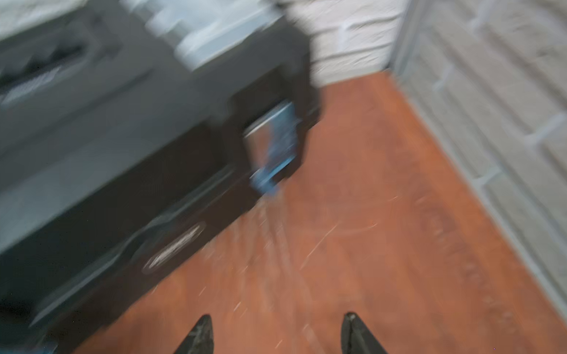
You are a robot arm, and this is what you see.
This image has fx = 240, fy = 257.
How far is the spot at pixel [65, 223] from where the picture was taken? -> The spot at pixel [65, 223] sits about 6.0 in away.
is the camera less than 30 in away from the spot at pixel [429, 183] -> Yes.
please estimate depth for the spot at pixel [290, 134] -> Maybe 9.9 in.
Answer this for the image: the spot at pixel [129, 90] closer to the camera than the spot at pixel [125, 17]? -> Yes.
